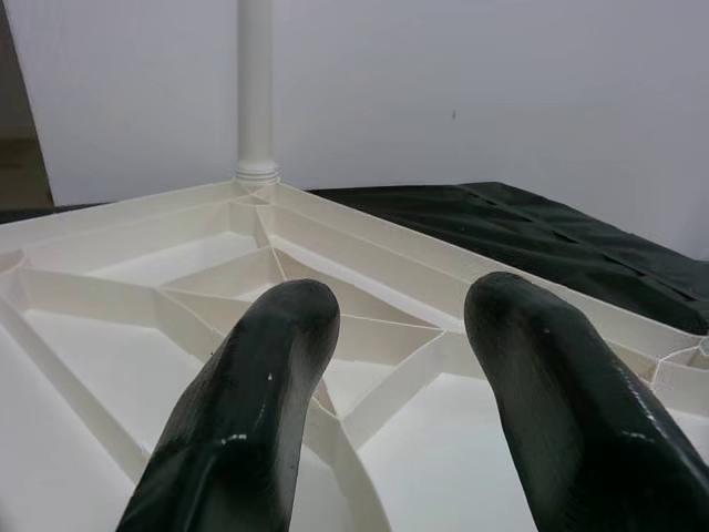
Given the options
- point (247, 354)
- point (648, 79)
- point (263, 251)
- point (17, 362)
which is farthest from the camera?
point (648, 79)

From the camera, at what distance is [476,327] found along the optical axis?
0.10 metres

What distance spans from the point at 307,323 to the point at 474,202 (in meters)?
0.60

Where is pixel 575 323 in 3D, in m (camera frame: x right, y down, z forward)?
(0.035, 0.009, 0.073)

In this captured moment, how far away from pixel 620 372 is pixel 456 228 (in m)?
0.51

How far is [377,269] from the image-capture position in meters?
0.38

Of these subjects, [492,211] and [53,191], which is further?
[492,211]

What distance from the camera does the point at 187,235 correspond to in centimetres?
41.9

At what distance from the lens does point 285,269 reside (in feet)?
1.25

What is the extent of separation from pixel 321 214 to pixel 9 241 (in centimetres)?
25.0

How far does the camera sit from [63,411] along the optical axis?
0.715ft

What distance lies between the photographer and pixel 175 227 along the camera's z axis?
41.4 cm

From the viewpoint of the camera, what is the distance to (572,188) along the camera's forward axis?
81.7 centimetres

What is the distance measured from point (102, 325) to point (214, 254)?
0.13 meters

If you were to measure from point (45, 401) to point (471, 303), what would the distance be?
22.7cm

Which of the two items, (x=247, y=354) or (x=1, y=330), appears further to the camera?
(x=1, y=330)

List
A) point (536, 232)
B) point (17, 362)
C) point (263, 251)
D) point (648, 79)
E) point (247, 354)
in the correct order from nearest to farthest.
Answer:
point (247, 354), point (17, 362), point (263, 251), point (536, 232), point (648, 79)

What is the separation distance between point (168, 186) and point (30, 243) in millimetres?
176

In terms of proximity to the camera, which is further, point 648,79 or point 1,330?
point 648,79

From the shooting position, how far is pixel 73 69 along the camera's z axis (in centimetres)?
41.0

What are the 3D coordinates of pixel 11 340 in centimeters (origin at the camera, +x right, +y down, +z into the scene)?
(-20.4, 4.3, 26.5)

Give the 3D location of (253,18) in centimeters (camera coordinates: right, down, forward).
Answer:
(-10.4, -24.9, 44.5)

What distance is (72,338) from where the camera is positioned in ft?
0.89
